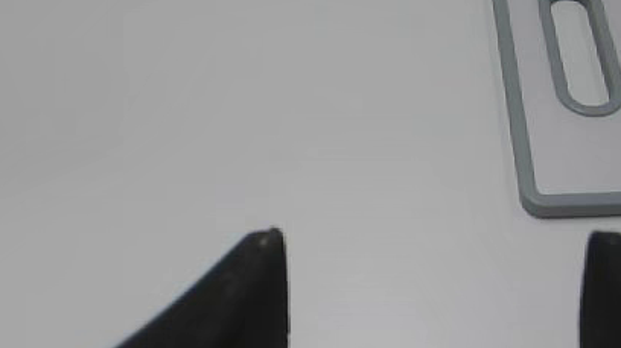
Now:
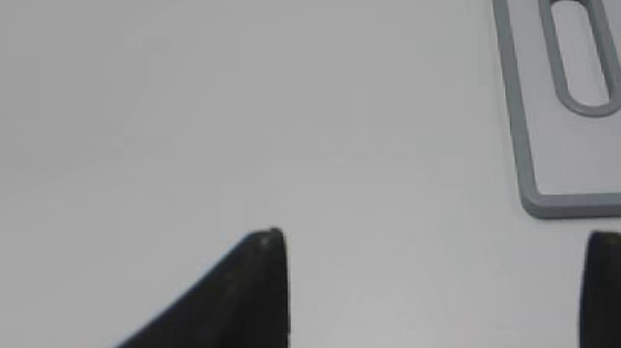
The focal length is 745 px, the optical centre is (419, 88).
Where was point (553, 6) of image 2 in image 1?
[552, 6]
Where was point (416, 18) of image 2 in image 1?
[416, 19]
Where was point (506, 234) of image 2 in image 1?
[505, 234]
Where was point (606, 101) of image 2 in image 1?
[606, 100]
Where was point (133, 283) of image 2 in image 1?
[134, 282]
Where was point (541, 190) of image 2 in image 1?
[540, 190]
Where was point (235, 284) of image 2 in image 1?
on the gripper
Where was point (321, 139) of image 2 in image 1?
[322, 138]
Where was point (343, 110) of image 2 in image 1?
[343, 109]
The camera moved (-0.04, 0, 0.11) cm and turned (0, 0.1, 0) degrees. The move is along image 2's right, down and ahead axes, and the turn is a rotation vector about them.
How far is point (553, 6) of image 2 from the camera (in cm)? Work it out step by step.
Same point in image 1: (552, 6)
Lens distortion: small
With the camera's turn undone = (552, 6) rotated by (0, -0.1, 0) degrees = (551, 6)
Disparity in x = 551 - 553 = -2 px, too small to triangulate
Estimated depth ≈ 47.8 cm
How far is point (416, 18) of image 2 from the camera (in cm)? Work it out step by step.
Same point in image 1: (416, 19)
Lens distortion: small
With the camera's turn undone = (416, 19) rotated by (0, -0.1, 0) degrees = (415, 19)
Disparity in x = 415 - 416 = -1 px, too small to triangulate
Estimated depth ≈ 47.4 cm
